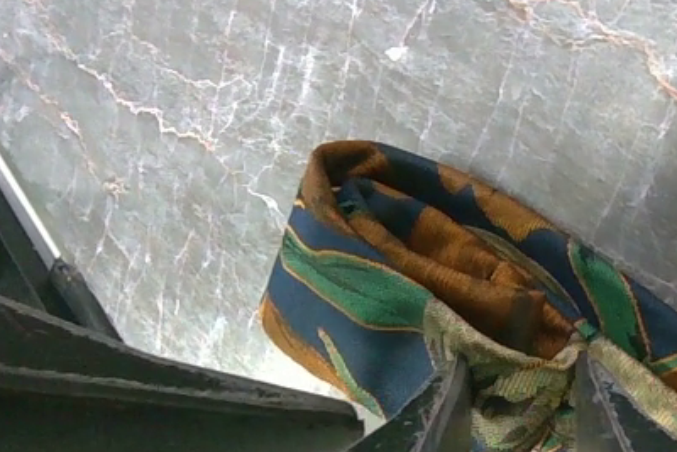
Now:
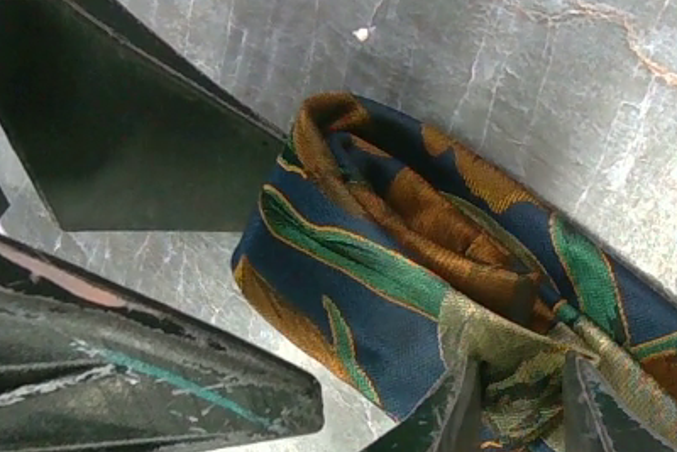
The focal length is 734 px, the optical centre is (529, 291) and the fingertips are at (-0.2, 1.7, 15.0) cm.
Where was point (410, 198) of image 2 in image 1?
[434, 234]
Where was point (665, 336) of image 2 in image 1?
out of view
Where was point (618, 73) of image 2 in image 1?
[639, 96]
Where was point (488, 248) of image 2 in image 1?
[509, 272]
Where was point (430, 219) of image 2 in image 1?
[456, 251]
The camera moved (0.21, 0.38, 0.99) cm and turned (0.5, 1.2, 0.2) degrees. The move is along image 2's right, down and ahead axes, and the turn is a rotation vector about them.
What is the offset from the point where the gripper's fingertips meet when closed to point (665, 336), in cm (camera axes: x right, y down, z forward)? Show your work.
In image 1: out of view, so can't triangulate
Depth by eye: about 14.7 cm
Right of the camera = (x - centre x) * depth / focal length = (665 - 529) * 14.7 / 734 = 2.7 cm
Down from the camera = (y - centre y) * depth / focal length = (336 - 291) * 14.7 / 734 = 0.9 cm
From the fingertips = (right, down, depth) - fingertips = (2.7, 0.9, 14.7) - (-0.2, 1.7, 15.0) = (2.9, -0.8, -0.3) cm
Between the fingers? maybe
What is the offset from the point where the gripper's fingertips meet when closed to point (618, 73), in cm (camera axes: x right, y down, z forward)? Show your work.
In image 1: (639, 96)
Lens distortion: small
Corrected for the turn = (639, 96) rotated by (-0.5, -1.2, -0.2) degrees = (622, 103)
Disparity in y = 103 - 73 = 30 px
Pixels from centre = 103 - 291 = -188 px
Depth = (focal length * move down - pixels from centre * move ahead) / disparity = (734 * 0.38 - (-188) * 0.99) / 30 = (278.92 - (-186.12)) / 30 = 465.04 / 30 = 15.5 cm
Right of the camera = (x - centre x) * depth / focal length = (618 - 529) * 15.5 / 734 = 1.9 cm
Down from the camera = (y - centre y) * depth / focal length = (73 - 291) * 15.5 / 734 = -4.6 cm
From the fingertips = (right, down, depth) - fingertips = (1.9, -4.6, 15.5) - (-0.2, 1.7, 15.0) = (2.1, -6.3, 0.5) cm
Between the fingers? no
